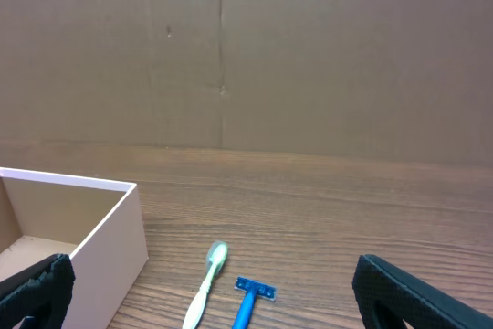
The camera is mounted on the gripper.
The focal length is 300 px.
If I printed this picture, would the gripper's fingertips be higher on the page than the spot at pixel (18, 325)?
Yes

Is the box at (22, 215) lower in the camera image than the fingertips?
No

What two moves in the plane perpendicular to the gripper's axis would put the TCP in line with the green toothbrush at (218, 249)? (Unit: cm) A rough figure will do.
Right 1 cm, down 16 cm

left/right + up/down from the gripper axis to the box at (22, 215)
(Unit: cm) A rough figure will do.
Left 24 cm, down 15 cm

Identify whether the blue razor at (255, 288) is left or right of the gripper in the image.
Right

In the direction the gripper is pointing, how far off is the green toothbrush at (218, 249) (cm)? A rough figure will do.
19 cm

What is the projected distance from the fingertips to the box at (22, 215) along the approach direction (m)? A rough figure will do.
0.25 m

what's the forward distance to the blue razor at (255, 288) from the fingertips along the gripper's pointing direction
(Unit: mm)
148 mm

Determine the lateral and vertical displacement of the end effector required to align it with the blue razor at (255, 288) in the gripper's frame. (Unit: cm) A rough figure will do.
Right 5 cm, down 17 cm

